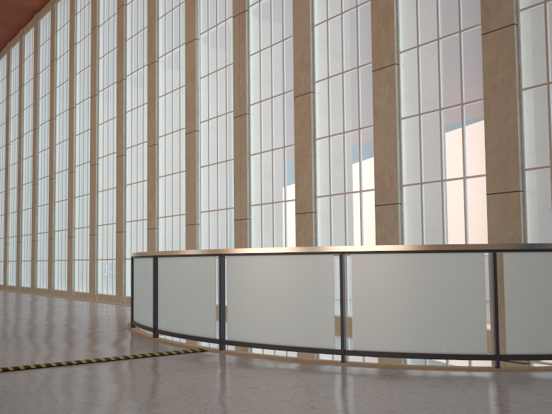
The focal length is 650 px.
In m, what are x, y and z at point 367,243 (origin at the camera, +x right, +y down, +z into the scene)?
(2.40, 0.95, 17.17)

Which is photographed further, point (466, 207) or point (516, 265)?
point (466, 207)

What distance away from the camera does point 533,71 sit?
13583 millimetres

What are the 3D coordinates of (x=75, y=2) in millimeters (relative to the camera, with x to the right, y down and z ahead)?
(-10945, -11159, 35628)

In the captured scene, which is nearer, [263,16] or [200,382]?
[200,382]

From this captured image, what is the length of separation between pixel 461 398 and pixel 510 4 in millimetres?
9634

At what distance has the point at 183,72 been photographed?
25.7 m

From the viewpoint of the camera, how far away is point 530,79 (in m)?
13.6

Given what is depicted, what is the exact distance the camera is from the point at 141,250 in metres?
28.1

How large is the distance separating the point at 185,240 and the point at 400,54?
38.2 ft

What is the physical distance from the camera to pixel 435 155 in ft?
50.9

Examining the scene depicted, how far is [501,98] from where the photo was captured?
13995mm

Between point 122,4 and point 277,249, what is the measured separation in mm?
23381

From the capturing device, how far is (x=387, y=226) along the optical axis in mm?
16447

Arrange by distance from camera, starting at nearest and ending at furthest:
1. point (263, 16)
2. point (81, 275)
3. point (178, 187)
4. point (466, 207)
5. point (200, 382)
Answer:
point (200, 382) < point (466, 207) < point (263, 16) < point (178, 187) < point (81, 275)

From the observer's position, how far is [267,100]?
21036mm

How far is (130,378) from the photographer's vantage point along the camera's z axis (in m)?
8.68

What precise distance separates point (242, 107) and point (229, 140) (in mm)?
1393

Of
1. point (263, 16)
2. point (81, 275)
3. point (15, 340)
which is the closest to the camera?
point (15, 340)

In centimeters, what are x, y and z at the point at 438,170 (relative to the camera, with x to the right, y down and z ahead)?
(381, -84, 1542)

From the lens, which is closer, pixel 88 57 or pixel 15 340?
pixel 15 340

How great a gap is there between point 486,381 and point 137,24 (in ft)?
81.8

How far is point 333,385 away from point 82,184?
2839cm
